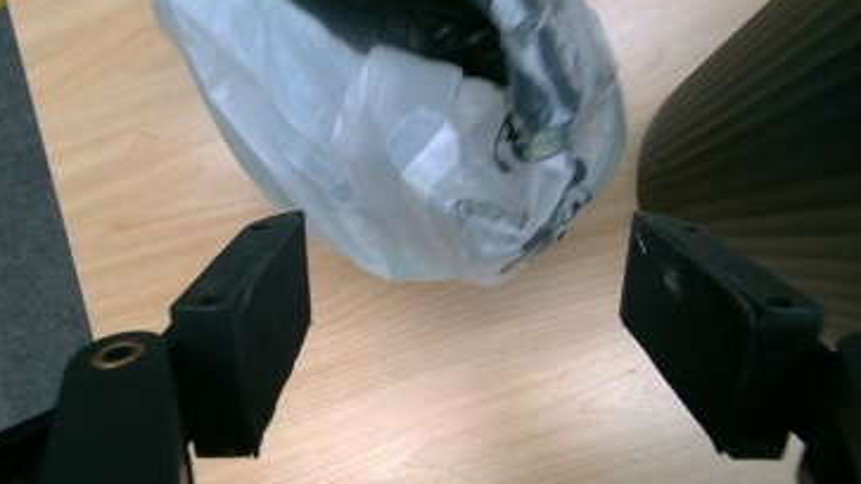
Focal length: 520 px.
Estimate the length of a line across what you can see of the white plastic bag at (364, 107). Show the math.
Actual size ≈ 19.0 cm
Endpoints: (209, 107), (620, 107)
Apparent size = 620 - 209 = 411 px
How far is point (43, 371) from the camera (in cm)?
102.6
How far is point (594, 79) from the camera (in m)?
0.196
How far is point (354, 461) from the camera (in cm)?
36.2
